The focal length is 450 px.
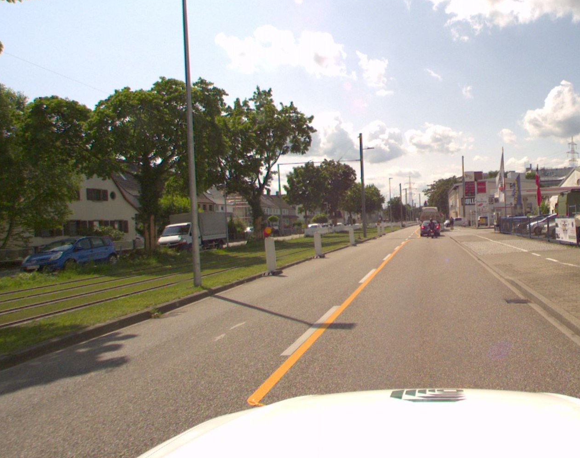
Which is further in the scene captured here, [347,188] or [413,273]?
[347,188]

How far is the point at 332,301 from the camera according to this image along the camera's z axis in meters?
8.68

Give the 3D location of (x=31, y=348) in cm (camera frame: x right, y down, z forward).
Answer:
(-323, 157, 728)

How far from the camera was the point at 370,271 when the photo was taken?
13.2m

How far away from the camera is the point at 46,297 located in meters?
13.9

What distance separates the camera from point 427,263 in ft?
49.0

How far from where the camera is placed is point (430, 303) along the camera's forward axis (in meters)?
7.85

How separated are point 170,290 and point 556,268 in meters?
9.95

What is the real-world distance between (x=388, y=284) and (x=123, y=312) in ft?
17.4

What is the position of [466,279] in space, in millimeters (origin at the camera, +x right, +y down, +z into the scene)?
(4504, 1289, 10725)

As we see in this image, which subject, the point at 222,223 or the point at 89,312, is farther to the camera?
the point at 222,223

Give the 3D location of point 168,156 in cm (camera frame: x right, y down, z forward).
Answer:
(-622, -405, 2797)

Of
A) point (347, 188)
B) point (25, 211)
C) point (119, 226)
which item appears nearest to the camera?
point (25, 211)

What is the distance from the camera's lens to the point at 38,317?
34.3 feet

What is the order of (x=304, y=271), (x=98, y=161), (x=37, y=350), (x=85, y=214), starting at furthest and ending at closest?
(x=85, y=214) > (x=98, y=161) > (x=304, y=271) > (x=37, y=350)

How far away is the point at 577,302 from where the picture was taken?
6381 mm

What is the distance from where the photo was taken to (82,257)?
23082 mm

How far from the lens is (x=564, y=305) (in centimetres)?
634

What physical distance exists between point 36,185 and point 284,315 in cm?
2698

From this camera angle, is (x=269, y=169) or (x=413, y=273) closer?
(x=413, y=273)

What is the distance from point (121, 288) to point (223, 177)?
2694cm

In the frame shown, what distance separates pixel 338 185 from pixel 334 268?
57932mm

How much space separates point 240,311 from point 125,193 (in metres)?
51.8
